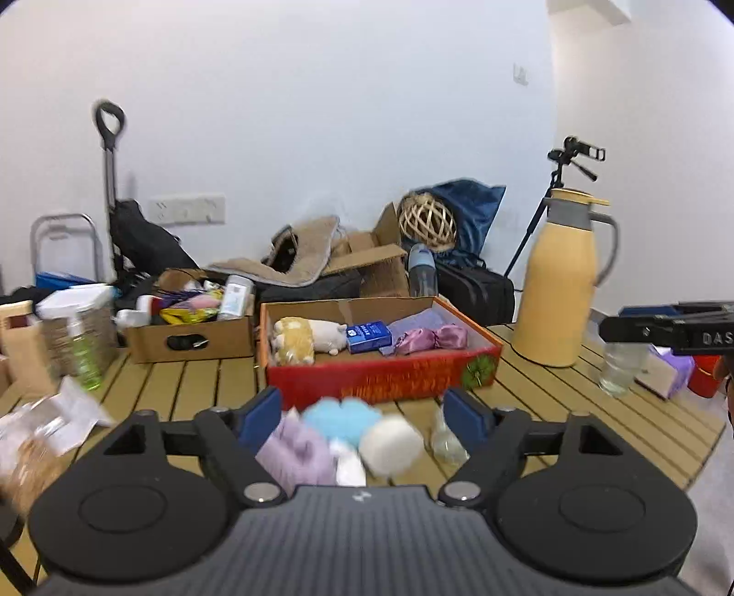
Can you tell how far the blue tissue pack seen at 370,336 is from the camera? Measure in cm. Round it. Estimated at 57 centimetres.
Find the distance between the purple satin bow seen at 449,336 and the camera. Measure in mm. Depth: 537 millimetres.
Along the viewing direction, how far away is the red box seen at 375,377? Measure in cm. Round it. Roughly 41 centimetres.
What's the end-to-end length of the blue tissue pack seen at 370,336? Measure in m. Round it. It comes to about 0.07 metres.
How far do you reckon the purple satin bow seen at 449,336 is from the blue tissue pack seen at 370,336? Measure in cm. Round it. Just about 13 centimetres.
